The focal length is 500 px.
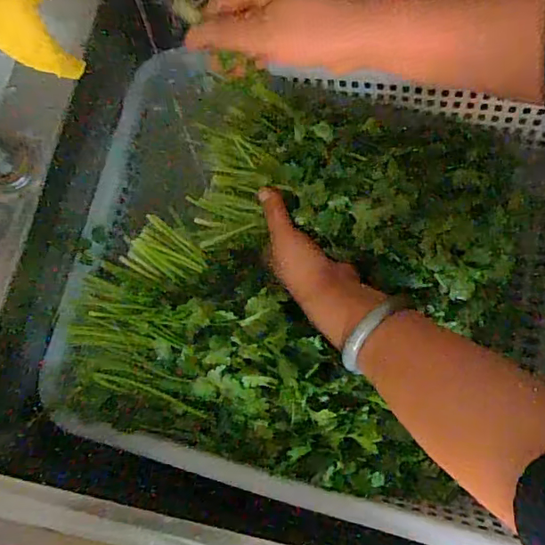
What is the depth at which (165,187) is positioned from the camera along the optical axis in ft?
1.55

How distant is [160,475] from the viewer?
39.2 centimetres

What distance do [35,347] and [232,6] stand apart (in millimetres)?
318

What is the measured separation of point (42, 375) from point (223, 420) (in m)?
0.16

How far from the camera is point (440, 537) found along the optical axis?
0.35 m

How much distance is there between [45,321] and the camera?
437mm

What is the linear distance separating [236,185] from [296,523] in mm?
285

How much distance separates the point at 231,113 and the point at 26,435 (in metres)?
0.33

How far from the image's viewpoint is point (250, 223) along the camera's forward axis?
0.45 meters

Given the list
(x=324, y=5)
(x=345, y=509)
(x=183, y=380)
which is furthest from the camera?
(x=183, y=380)

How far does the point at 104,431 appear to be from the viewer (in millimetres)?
427

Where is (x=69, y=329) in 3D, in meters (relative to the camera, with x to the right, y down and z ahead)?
(-0.178, 0.050, 0.440)

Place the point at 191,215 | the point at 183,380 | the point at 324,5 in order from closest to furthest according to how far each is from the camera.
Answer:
the point at 324,5 → the point at 183,380 → the point at 191,215

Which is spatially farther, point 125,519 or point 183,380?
point 183,380

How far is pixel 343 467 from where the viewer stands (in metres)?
0.38

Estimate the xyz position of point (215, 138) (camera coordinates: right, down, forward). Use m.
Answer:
(-0.054, -0.126, 0.473)

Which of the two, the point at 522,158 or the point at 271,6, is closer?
the point at 271,6

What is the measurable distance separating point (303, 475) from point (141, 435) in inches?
5.62

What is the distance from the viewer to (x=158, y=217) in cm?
46.2

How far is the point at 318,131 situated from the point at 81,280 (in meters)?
0.25

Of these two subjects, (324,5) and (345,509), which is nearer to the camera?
(324,5)

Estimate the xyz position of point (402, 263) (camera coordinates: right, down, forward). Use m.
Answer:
(0.112, -0.008, 0.431)

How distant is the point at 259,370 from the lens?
0.39 m
